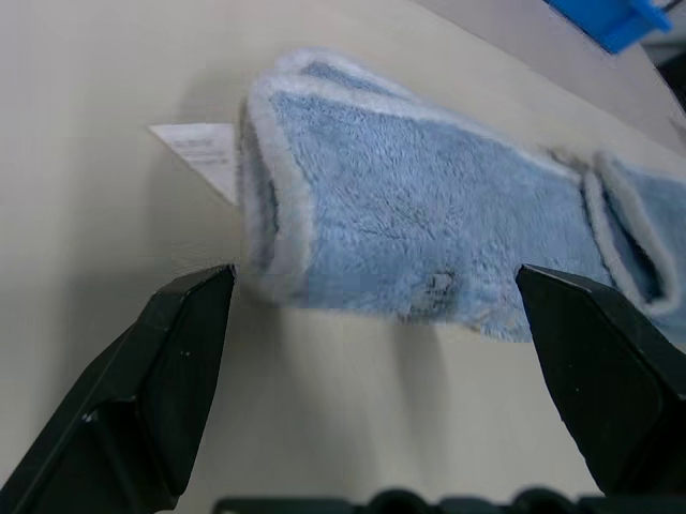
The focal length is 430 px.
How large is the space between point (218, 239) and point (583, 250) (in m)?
0.156

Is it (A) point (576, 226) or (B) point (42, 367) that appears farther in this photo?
(A) point (576, 226)

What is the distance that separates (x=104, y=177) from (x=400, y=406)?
10.5cm

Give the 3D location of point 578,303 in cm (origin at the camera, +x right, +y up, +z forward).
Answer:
(4.5, -0.9, 8.0)

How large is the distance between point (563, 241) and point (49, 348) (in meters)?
0.179

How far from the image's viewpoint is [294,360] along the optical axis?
0.113 meters

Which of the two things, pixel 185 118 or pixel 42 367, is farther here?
pixel 185 118

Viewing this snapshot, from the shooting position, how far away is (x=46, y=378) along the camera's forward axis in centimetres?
8.5

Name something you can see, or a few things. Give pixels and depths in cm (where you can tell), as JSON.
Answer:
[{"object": "white label", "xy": [198, 149], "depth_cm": 12.3}, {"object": "rolled whitish hem", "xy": [268, 203]}]

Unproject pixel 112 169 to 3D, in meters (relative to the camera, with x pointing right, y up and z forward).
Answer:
(-0.061, 0.024, 0.111)

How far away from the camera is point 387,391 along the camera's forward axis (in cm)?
12.6

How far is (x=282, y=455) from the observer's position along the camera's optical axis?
102mm

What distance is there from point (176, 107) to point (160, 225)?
4.1 centimetres

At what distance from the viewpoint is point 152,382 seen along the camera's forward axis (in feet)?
0.204

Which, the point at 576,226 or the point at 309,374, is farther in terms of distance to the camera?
the point at 576,226

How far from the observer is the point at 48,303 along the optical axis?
9.1cm

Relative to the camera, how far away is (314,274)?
0.109 meters

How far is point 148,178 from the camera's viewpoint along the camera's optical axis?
0.375 ft
